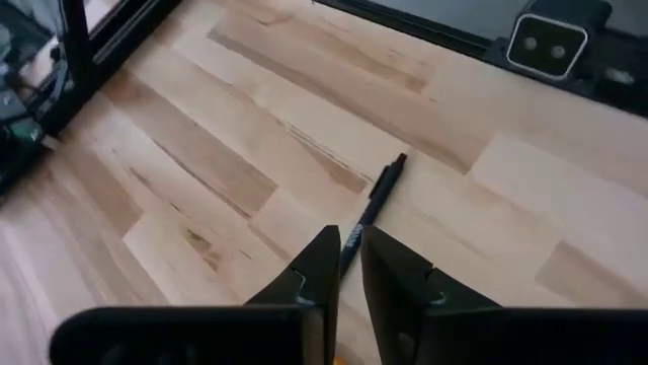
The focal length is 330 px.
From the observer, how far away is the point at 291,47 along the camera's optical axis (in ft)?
1.10

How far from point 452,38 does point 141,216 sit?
0.33m

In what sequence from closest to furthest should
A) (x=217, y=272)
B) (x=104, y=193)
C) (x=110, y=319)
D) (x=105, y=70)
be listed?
(x=110, y=319) < (x=217, y=272) < (x=104, y=193) < (x=105, y=70)

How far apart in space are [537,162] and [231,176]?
0.24 meters

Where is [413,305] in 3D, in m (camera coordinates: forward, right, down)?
(0.060, 0.016, 0.022)

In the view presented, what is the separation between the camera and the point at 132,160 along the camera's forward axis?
344mm

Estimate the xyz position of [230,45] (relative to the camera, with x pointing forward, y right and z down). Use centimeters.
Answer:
(36.5, -10.7, -15.7)

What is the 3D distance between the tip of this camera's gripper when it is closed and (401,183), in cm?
14.7

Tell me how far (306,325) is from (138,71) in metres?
0.46

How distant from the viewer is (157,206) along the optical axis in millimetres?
310

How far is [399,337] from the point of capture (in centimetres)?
6.9

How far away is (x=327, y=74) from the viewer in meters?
0.31

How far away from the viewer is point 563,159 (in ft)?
0.72

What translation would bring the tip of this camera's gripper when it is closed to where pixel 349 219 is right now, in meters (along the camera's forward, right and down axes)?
(0.139, 0.008, 0.007)

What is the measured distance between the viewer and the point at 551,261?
200 mm

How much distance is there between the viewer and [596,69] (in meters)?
0.23

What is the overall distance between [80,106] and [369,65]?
358 millimetres

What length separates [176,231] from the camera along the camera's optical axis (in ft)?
0.96

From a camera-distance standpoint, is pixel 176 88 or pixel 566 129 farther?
pixel 176 88

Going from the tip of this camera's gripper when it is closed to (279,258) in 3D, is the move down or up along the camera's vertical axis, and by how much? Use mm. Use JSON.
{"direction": "down", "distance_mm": 37}

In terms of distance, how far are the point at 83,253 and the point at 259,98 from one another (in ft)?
0.75

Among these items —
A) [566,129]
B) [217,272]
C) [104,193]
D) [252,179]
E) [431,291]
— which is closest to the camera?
[431,291]

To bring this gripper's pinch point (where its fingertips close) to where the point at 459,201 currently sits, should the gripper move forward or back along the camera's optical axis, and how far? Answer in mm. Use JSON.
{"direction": "forward", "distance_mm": 120}

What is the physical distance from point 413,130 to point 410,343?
21.7cm

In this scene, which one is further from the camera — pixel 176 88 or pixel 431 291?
pixel 176 88

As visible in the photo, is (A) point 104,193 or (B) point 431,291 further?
(A) point 104,193

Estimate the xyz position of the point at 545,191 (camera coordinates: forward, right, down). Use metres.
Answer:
(0.216, 0.145, 0.004)
